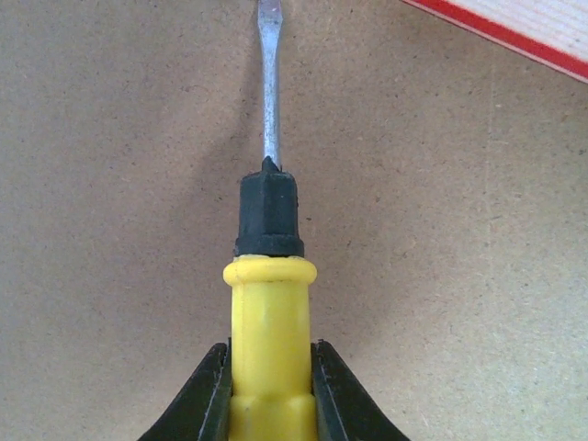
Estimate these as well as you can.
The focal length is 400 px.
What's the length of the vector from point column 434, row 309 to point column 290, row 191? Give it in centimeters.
Best guess: 5.3 cm.
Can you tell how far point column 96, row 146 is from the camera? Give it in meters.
It's 0.115 m away.
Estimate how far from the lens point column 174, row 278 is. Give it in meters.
Maybe 0.118 m.
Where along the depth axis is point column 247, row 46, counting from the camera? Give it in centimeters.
About 10.4 cm from the camera.
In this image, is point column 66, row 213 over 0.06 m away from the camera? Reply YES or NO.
YES
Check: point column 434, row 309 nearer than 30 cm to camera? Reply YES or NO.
YES
